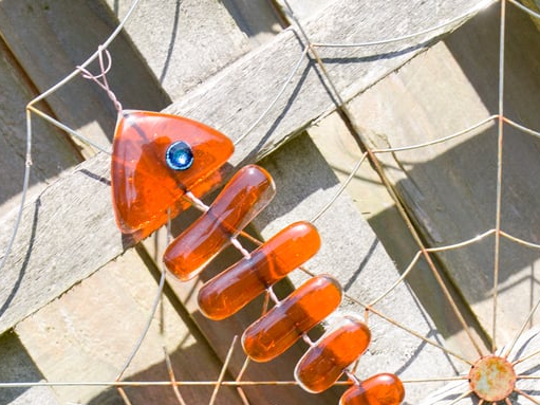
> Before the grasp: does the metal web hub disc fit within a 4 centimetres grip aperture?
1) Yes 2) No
1
